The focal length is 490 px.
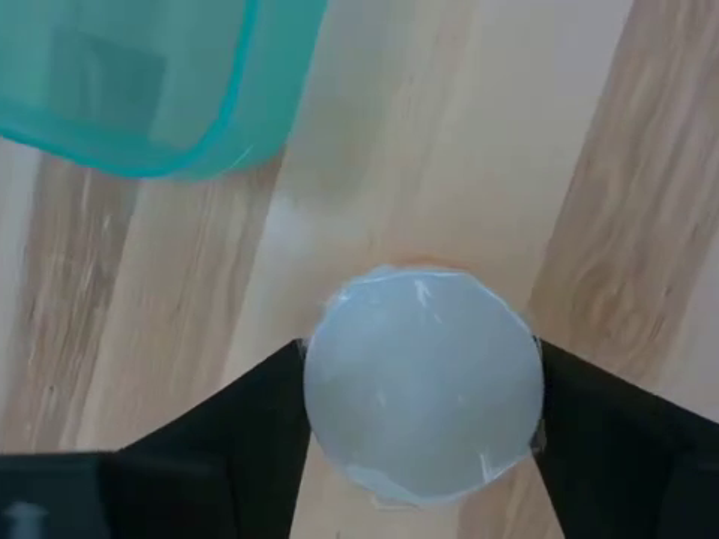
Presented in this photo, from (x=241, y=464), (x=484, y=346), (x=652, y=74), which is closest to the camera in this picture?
(x=241, y=464)

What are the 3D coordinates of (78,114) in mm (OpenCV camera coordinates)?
(-92, -51, 160)

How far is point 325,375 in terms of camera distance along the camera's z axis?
0.303 feet

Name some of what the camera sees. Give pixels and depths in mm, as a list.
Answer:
- white cap (423, 384): 91 mm

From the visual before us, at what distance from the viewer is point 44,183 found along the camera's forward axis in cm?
16.4

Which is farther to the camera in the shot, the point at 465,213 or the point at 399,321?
the point at 465,213

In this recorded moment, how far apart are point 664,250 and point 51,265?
20.1 cm

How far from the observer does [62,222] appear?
0.539 feet

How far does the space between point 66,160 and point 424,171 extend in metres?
0.118

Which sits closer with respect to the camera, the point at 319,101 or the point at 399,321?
the point at 399,321

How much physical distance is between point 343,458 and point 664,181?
12.6cm

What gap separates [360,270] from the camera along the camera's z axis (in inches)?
6.18

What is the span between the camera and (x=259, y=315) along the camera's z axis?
0.530ft

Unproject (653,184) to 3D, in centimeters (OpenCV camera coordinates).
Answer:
(9.0, -2.6, 14.6)

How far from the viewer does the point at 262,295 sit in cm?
16.1

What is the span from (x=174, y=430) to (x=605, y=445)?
61 millimetres

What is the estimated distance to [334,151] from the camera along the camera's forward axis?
154 mm

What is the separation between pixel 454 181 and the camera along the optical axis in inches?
5.96
